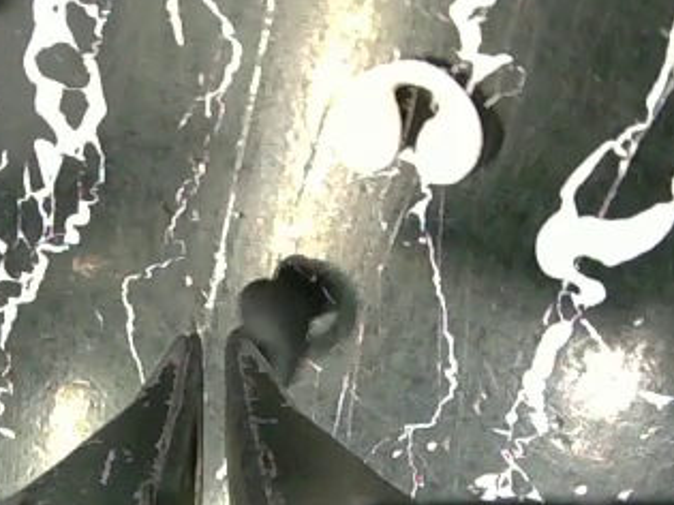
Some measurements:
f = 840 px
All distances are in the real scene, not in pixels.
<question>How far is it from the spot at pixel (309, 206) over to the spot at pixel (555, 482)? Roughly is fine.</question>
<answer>8 cm or so.</answer>
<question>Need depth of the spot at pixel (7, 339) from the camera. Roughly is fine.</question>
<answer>It's about 24 cm away.</answer>
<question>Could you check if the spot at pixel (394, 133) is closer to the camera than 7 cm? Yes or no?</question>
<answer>No.</answer>
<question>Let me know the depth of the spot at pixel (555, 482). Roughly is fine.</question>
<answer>That's 19 cm.</answer>
